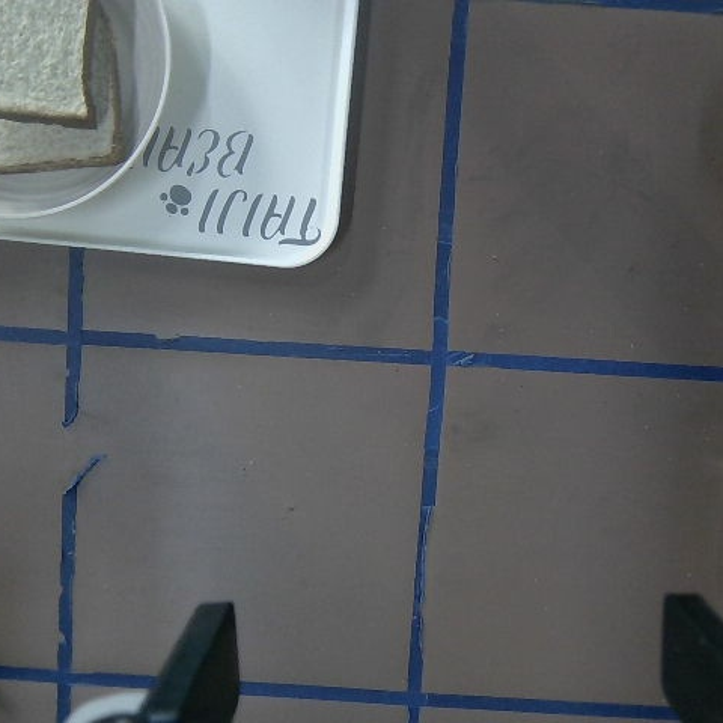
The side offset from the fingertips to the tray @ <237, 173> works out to 11cm left.
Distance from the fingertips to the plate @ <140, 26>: 44cm.
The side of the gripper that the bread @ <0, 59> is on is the left.
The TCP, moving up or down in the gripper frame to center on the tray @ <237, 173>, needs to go 15cm up.
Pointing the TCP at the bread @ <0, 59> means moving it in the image up.
